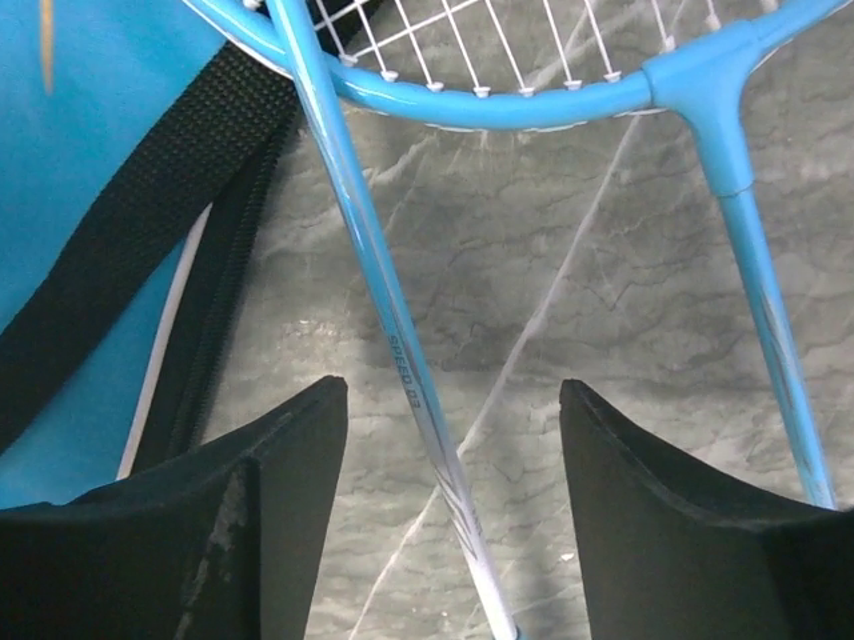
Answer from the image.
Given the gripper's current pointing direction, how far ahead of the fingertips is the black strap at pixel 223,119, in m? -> 0.034 m
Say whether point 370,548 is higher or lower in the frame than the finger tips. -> Lower
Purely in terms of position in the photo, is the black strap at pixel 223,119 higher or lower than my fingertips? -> Higher
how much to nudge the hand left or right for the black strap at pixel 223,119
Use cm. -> Left 5.0 cm
